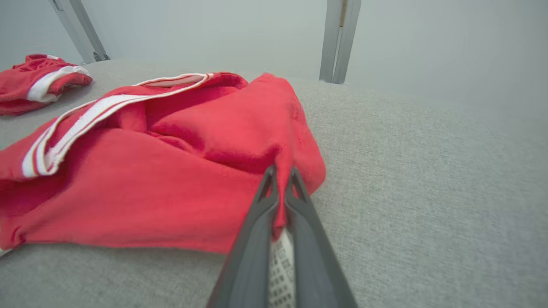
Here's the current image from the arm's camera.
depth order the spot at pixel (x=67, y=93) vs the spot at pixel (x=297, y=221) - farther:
spot at pixel (x=67, y=93)
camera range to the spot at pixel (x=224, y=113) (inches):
6.1
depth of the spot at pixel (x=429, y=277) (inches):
5.0
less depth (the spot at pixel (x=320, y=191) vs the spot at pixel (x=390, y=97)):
spot at pixel (x=320, y=191)
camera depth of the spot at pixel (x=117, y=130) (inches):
6.1
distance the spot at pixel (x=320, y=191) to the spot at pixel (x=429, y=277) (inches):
3.4
